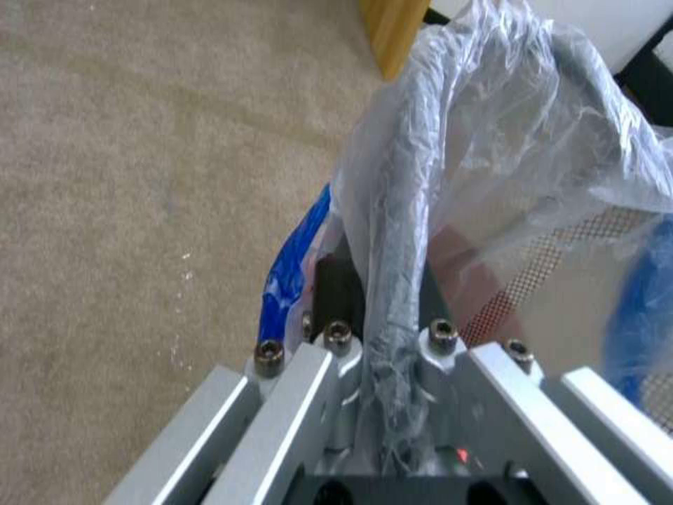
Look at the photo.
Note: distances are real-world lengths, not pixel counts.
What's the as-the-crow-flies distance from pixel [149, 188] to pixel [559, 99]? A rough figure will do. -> 0.57 m
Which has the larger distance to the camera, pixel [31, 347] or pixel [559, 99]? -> pixel [31, 347]
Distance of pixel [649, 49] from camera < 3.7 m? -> yes
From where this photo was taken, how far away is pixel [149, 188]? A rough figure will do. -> 0.55 m
